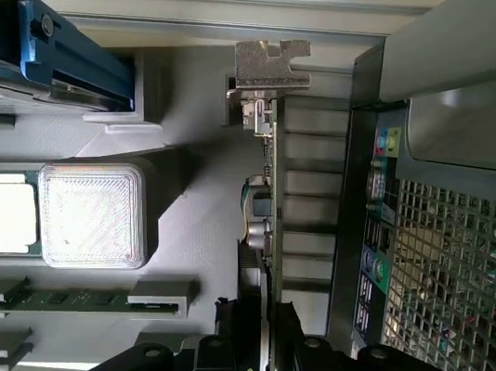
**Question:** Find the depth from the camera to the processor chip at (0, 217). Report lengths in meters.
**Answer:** approximately 0.225 m

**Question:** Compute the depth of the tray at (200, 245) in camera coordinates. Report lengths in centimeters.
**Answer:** approximately 23.7 cm

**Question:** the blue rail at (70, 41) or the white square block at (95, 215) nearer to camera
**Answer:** the white square block

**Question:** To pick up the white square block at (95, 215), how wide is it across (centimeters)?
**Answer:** approximately 2.7 cm

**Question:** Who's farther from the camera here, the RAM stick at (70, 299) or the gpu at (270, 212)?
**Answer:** the RAM stick

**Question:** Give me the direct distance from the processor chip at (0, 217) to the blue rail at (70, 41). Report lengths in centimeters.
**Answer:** approximately 15.7 cm

